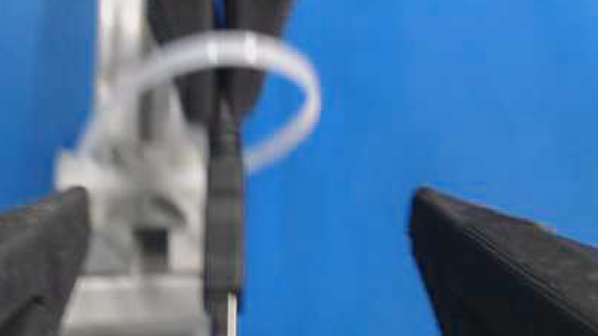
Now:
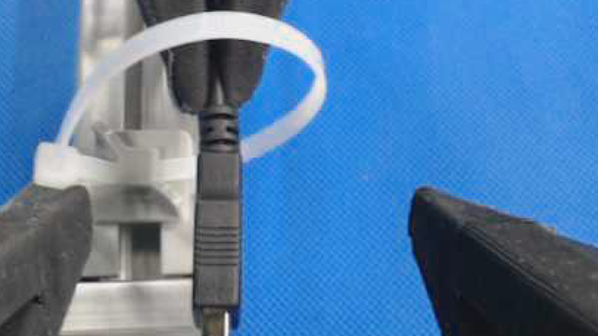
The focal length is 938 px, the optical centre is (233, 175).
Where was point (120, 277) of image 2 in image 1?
[130, 275]
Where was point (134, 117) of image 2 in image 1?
[147, 134]
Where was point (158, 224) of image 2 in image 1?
[166, 229]
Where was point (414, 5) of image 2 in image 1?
[406, 34]
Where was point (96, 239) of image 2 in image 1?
[107, 241]
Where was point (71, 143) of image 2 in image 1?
[88, 156]
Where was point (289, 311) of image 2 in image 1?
[289, 313]
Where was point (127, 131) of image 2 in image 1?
[140, 146]
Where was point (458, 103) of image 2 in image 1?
[447, 123]
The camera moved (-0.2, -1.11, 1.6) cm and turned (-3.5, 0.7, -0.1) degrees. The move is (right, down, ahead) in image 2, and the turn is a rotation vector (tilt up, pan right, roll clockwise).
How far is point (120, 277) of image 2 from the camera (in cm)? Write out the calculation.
Match in image 1: (130, 275)
Lens distortion: small
Without the rotation = (130, 275) rotated by (3.5, -0.7, 0.1) degrees = (119, 217)
Parallax in y = 217 - 277 = -60 px
Pixels from centre = 217 - 175 = 42 px
Depth = (focal length · move down - pixels from centre · move ahead) / parallax = (938 · (-1.11) - 42 · 1.6) / (-60) = (-1041.18 - 67.2) / (-60) = -1108.38 / (-60) = 18.5 cm
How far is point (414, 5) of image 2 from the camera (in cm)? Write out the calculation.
Match in image 1: (406, 34)
Lens distortion: small
Without the rotation = (406, 34) rotated by (3.5, -0.7, 0.1) degrees = (396, -25)
Parallax in y = -25 - 5 = -30 px
Pixels from centre = -25 - 175 = -200 px
Depth = (focal length · move down - pixels from centre · move ahead) / parallax = (938 · (-1.11) - (-200) · 1.6) / (-30) = (-1041.18 - (-320)) / (-30) = -721.18 / (-30) = 24.0 cm
